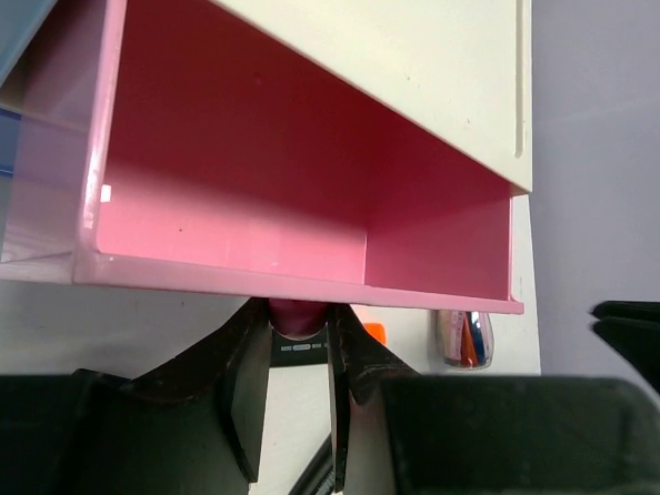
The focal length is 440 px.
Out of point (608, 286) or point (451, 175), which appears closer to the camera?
point (451, 175)

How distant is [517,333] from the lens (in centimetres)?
56.5

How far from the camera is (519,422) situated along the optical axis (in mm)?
32

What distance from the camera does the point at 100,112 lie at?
0.065 m

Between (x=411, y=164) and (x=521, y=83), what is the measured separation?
2.09 inches

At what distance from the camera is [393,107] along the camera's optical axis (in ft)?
0.353

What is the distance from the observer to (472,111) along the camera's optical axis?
13.7cm

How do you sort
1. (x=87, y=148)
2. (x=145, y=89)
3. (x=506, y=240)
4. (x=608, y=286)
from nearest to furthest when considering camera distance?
(x=87, y=148) → (x=145, y=89) → (x=506, y=240) → (x=608, y=286)

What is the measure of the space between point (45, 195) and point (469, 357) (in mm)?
371

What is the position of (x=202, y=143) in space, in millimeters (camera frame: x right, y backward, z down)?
(-44, -149, -36)

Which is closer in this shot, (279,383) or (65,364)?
(65,364)

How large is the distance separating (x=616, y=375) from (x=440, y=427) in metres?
0.692

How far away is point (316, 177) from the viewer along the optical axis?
0.614ft

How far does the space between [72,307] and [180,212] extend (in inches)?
3.53

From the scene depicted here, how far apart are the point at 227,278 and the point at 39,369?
15.4 cm

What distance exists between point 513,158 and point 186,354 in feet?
0.419

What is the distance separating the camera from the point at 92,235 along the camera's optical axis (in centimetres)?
6.2

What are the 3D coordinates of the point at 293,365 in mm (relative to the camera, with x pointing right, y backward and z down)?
(-23, -275, 75)

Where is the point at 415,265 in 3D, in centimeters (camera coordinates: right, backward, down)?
(3.7, -19.3, 0.8)

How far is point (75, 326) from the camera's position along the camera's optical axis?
0.622 feet

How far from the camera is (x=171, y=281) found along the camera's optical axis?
6.9 cm

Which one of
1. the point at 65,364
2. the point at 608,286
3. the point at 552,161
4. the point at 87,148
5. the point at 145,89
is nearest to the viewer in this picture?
the point at 87,148

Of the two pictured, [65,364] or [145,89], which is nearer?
[145,89]
